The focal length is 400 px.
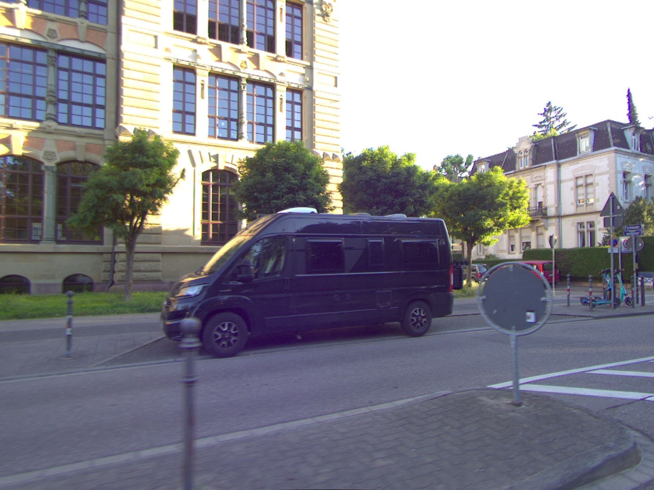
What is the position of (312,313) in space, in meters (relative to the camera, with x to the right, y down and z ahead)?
(-0.27, 1.23, 7.46)

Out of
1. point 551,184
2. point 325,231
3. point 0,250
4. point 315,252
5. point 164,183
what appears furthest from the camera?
point 551,184

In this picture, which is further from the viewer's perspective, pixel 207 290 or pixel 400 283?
pixel 400 283

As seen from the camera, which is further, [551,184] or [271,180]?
[551,184]

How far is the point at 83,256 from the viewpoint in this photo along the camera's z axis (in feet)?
56.7

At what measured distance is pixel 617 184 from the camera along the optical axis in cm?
3298

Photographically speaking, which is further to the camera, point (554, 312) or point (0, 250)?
point (0, 250)

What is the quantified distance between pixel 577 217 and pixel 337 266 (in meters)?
35.0

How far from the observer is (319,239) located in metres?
7.72

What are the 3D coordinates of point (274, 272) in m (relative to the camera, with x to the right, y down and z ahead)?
(-0.94, 0.47, 7.15)

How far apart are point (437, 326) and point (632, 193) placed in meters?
28.9

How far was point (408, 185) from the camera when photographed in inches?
622

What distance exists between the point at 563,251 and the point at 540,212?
29.9ft

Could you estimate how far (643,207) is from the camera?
28428mm

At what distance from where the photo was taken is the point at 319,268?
24.8ft

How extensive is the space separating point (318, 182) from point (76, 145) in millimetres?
10838

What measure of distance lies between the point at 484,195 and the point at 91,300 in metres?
15.6

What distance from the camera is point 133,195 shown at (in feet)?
40.8

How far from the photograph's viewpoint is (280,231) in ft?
23.8

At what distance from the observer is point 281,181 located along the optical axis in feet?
44.9

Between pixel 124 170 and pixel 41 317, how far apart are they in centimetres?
450

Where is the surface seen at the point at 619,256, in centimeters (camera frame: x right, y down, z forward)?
(1892, 72, 2591)

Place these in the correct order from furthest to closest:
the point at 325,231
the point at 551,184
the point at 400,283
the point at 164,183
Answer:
the point at 551,184 → the point at 164,183 → the point at 400,283 → the point at 325,231
